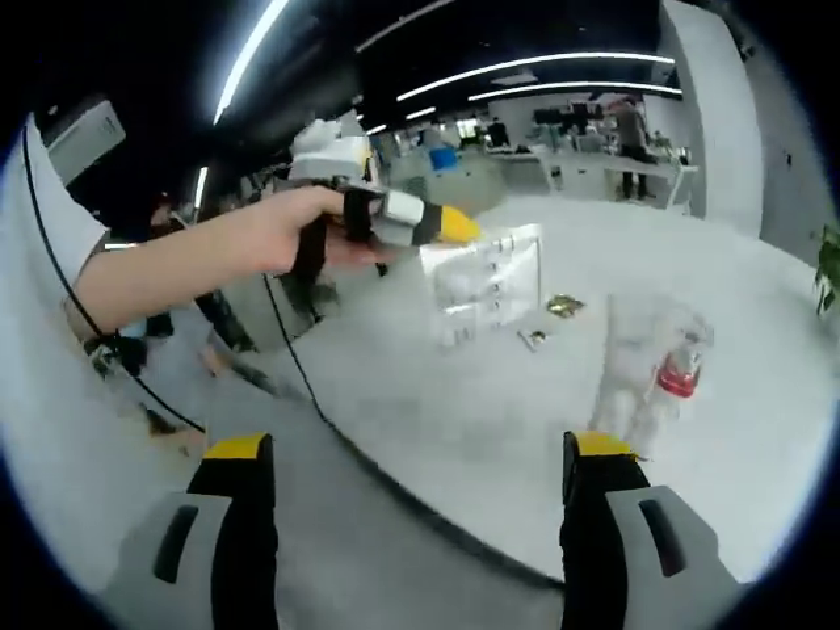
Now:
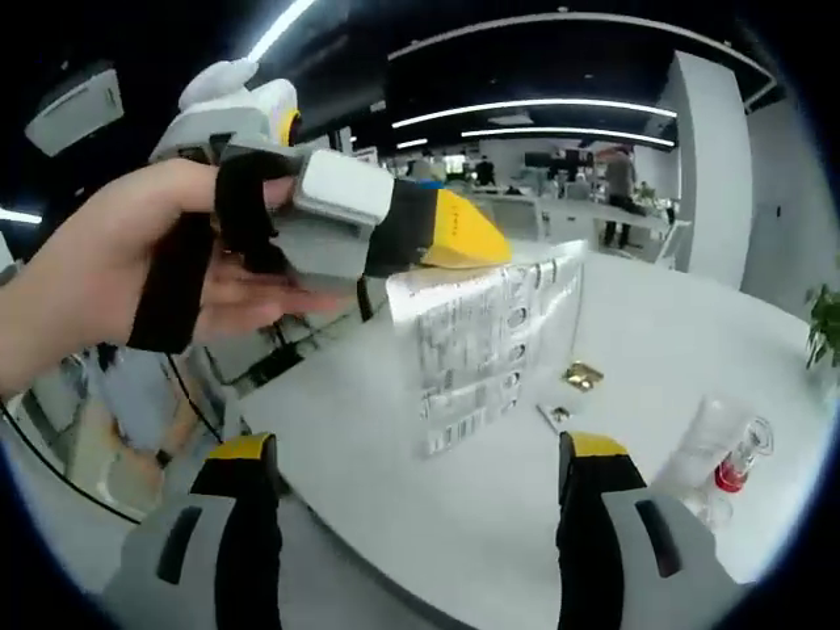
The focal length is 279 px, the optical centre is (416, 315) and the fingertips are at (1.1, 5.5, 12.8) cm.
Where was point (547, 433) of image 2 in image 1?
[526, 352]
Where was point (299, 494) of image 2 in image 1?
[330, 418]
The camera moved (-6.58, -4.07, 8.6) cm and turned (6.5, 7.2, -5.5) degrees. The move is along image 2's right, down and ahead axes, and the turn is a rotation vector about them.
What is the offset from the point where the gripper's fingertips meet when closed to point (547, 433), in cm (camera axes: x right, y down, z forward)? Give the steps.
Match in image 1: (526, 352)
Lens distortion: too large to triangulate
Depth by eye ≈ 30.5 cm
Right of the camera ≈ 16.9 cm
Down from the camera ≈ 15.1 cm
Offset = (right, down, depth) - fingertips = (16.9, 15.1, 30.5) - (1.1, 5.5, 12.8) = (15.8, 9.6, 17.7) cm
Between the fingers? no
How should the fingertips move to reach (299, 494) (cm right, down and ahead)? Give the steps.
Match in image 1: (330, 418)
Lens distortion: too large to triangulate
Depth by eye ≈ 26.2 cm
Right of the camera ≈ -13.9 cm
Down from the camera ≈ 21.4 cm
Offset = (right, down, depth) - fingertips = (-13.9, 21.4, 26.2) - (1.1, 5.5, 12.8) = (-15.0, 15.9, 13.4) cm
Between the fingers? no
